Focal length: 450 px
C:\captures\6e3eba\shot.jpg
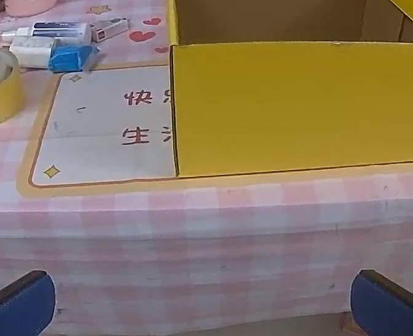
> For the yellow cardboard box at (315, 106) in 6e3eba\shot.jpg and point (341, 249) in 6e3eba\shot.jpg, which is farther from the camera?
Point (341, 249) in 6e3eba\shot.jpg.
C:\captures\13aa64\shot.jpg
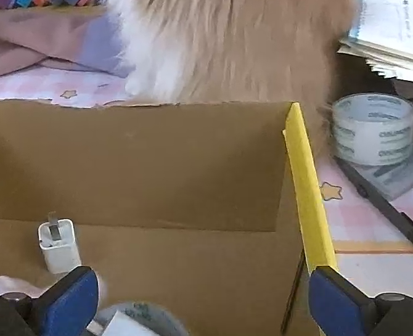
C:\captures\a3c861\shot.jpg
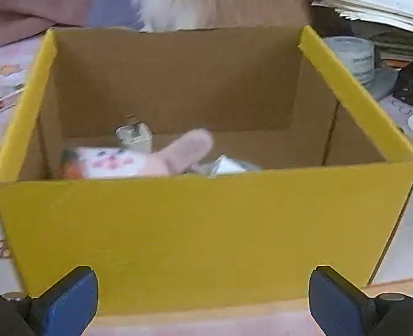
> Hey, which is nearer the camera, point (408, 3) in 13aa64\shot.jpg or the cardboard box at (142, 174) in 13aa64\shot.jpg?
The cardboard box at (142, 174) in 13aa64\shot.jpg.
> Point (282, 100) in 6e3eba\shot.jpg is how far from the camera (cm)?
Roughly 32.9 centimeters.
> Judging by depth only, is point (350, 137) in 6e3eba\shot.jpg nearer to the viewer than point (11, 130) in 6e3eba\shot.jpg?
Yes.
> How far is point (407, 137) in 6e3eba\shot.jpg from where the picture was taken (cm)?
Roughly 36.9 centimeters.
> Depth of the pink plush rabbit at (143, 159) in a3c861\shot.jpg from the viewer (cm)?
Roughly 31.8 centimeters.
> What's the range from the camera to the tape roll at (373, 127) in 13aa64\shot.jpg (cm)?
Roughly 40.4 centimeters.
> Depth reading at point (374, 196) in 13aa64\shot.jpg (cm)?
Roughly 39.4 centimeters.
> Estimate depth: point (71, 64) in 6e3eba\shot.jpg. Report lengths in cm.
Roughly 50.3 centimeters.
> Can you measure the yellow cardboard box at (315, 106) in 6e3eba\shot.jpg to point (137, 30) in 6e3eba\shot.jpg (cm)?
Roughly 33.9 centimeters.
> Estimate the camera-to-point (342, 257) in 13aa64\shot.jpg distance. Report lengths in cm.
Roughly 35.0 centimeters.
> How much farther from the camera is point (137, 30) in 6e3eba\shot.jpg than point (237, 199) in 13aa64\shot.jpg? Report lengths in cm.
24.9 centimeters.
